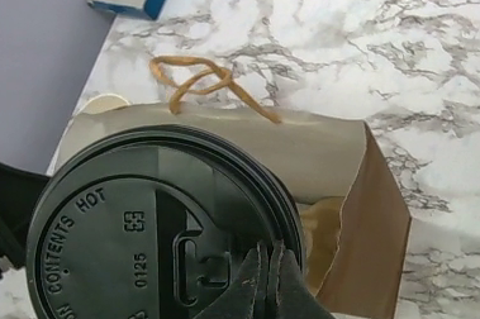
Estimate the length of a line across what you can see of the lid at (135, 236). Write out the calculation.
Physical size ≈ 8.4 cm
Endpoints: (31, 296), (260, 166)
Size in pixels = √((260 - 31)² + (296 - 166)²) = 263 px
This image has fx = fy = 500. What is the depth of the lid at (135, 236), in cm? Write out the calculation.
Distance = focal length × physical size / size in pixels = 500 × 8.4 / 263 = 16.0 cm
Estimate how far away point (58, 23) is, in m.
0.710
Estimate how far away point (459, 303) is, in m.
0.492
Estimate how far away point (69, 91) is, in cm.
74.8
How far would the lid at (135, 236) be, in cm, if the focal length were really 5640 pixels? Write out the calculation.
Distance = focal length × physical size / size in pixels = 5640 × 8.4 / 263 = 180.1 cm
